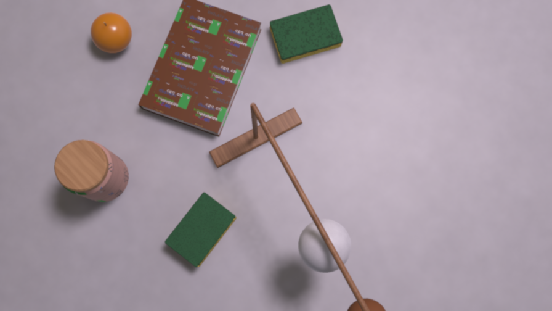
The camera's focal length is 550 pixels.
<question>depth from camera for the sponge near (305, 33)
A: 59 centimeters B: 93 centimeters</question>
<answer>B</answer>
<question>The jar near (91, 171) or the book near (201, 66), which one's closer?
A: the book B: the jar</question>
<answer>B</answer>
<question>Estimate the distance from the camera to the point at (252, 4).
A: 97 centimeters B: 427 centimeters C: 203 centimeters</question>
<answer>A</answer>
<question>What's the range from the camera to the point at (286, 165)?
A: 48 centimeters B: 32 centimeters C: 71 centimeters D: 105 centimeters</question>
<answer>C</answer>
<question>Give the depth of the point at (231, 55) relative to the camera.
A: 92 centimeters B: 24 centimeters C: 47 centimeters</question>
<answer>A</answer>
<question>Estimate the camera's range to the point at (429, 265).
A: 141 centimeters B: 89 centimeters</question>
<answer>B</answer>
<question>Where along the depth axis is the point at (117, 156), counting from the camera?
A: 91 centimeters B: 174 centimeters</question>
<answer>A</answer>
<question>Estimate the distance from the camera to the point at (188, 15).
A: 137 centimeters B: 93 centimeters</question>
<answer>B</answer>
